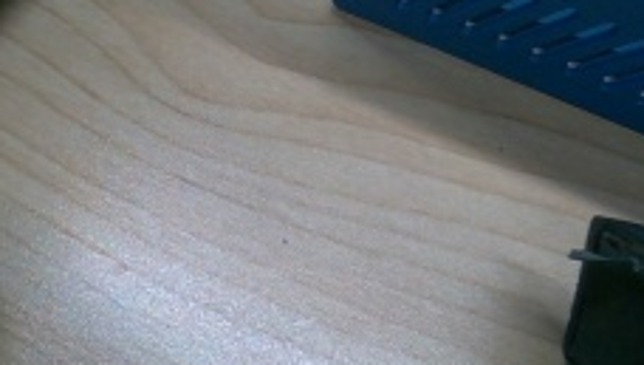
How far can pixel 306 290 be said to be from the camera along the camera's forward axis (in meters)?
0.102

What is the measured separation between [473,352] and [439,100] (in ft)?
0.157

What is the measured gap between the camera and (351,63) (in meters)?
0.125

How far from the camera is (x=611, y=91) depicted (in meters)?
0.120

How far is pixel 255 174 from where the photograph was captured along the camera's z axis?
0.362 feet

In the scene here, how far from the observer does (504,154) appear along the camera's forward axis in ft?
0.393

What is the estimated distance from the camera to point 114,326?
9.4cm

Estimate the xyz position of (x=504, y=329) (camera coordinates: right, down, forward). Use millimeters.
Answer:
(29, 24, 104)

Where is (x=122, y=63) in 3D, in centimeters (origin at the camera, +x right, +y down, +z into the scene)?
(-3.9, -2.4, 11.8)

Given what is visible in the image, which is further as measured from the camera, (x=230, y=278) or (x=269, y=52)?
(x=269, y=52)

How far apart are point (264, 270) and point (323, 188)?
1.9 centimetres

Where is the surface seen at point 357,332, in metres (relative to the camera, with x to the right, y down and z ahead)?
(0.005, 0.024, 0.100)

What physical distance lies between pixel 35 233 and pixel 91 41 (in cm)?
4.3

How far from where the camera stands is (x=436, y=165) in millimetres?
116

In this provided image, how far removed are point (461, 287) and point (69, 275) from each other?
0.065m

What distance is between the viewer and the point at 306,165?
113 millimetres

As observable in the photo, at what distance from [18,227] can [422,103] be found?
78 mm

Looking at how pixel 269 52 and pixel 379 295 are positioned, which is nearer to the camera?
pixel 379 295

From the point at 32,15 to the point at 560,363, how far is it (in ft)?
0.383

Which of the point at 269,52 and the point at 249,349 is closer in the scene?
the point at 249,349

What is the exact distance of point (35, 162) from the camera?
10.5 cm
